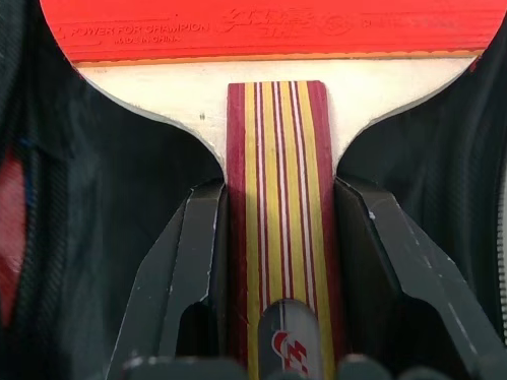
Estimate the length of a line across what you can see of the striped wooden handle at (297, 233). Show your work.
Actual span: about 2.2 cm
Edges: (231, 235), (336, 232)
Span in the image = sqrt((336 - 231)^2 + (235 - 232)^2) = 105 px
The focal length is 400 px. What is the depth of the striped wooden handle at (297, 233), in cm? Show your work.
Distance from the camera = focal length * actual span / span in the image = 400 * 2.2 / 105 = 8.4 cm
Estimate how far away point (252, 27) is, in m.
0.112
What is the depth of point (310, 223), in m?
0.084
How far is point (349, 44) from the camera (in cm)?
11.0
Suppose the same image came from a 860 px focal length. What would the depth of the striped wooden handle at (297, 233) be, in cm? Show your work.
Distance from the camera = focal length * actual span / span in the image = 860 * 2.2 / 105 = 18.0 cm
